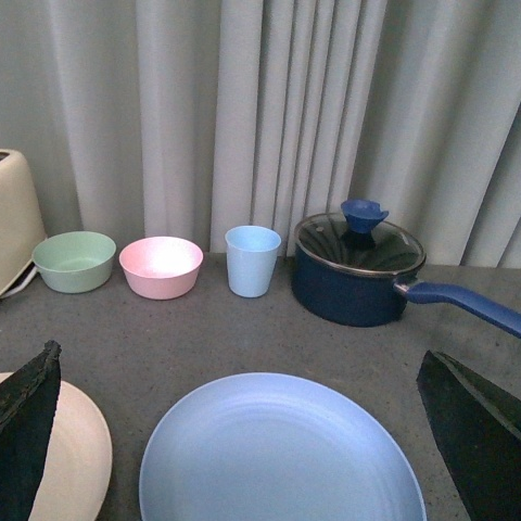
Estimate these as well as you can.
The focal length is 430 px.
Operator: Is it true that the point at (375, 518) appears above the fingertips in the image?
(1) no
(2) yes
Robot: 1
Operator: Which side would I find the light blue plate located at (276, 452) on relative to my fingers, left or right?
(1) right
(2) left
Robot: 1
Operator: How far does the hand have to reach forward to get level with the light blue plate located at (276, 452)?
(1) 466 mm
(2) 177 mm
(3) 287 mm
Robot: 2
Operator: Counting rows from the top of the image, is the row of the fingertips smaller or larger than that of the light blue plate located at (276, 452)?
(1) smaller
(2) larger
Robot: 1
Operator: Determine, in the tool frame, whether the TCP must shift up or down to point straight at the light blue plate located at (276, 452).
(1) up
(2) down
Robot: 2
